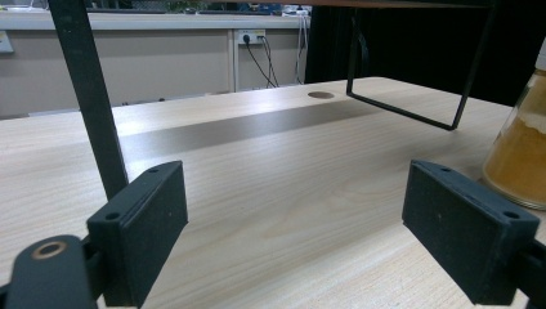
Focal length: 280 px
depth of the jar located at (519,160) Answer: 8.9 in
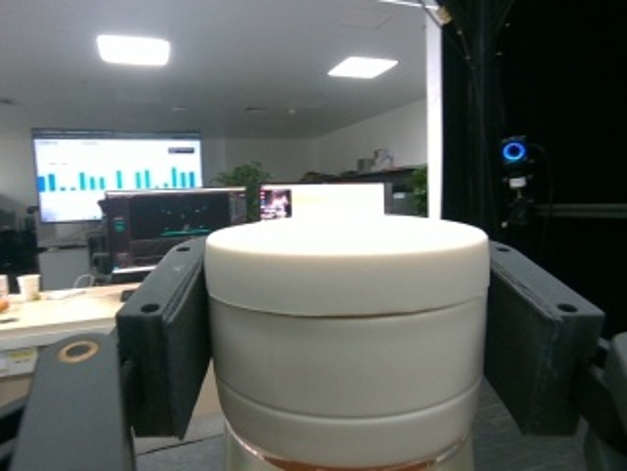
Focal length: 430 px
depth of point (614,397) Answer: 2.4 in
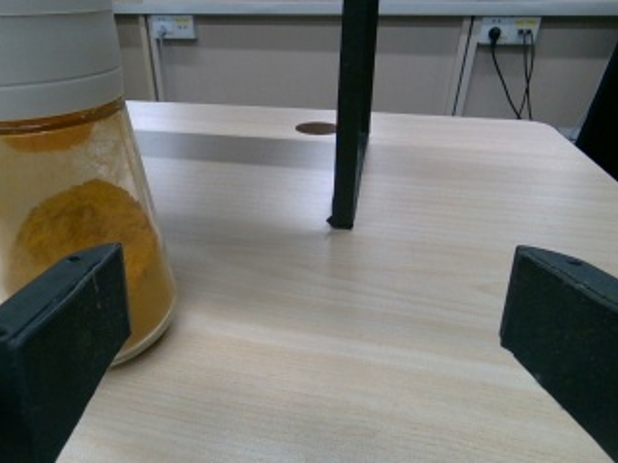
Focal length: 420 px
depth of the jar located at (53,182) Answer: 5.7 in
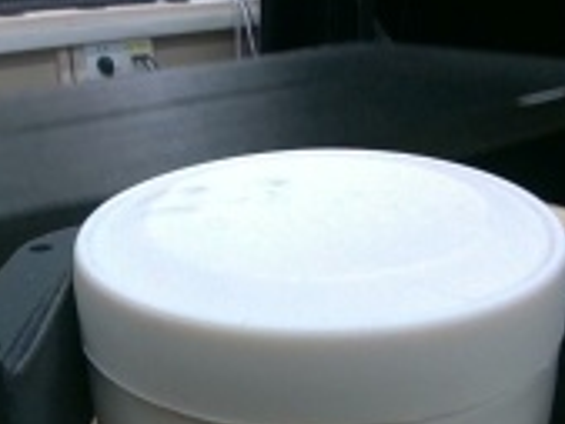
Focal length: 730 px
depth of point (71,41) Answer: 61.7 in
